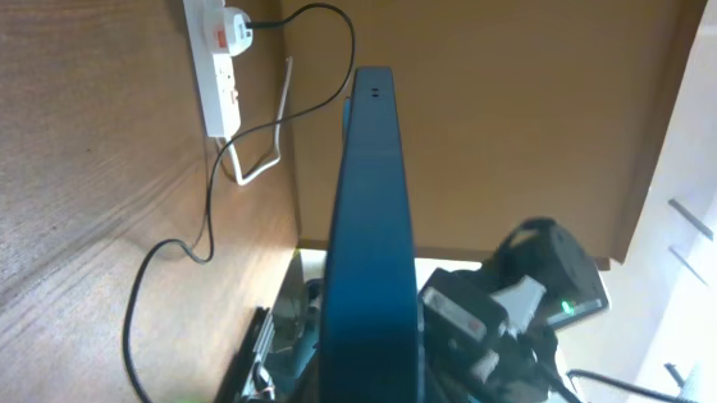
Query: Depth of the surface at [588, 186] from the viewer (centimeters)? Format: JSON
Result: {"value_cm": 91.1}
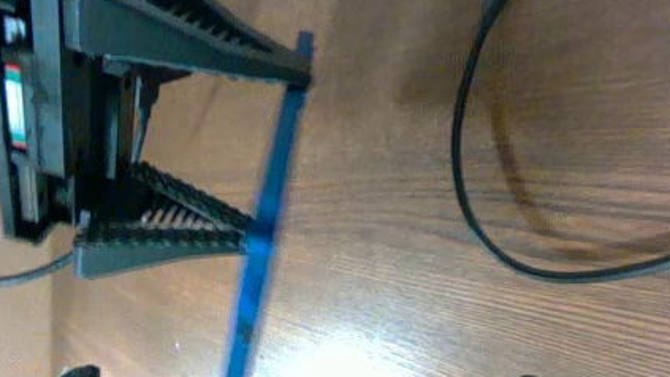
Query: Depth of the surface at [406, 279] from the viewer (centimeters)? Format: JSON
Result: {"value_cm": 27.8}
